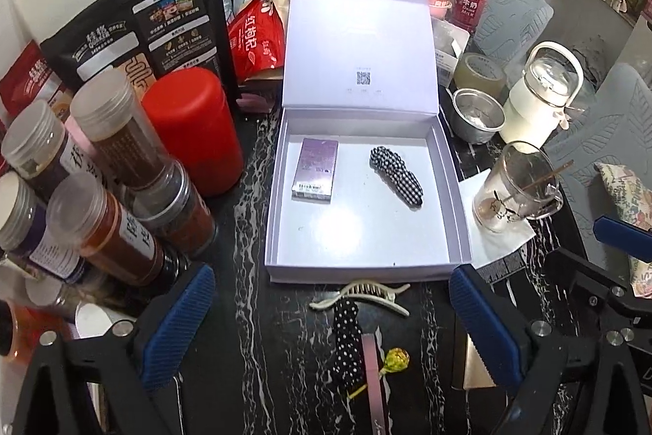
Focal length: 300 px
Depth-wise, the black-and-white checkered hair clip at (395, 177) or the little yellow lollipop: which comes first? little yellow lollipop
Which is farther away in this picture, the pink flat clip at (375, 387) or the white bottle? white bottle
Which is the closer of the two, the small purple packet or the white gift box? white gift box
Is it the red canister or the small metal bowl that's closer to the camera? red canister
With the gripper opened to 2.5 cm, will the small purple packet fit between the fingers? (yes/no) No.
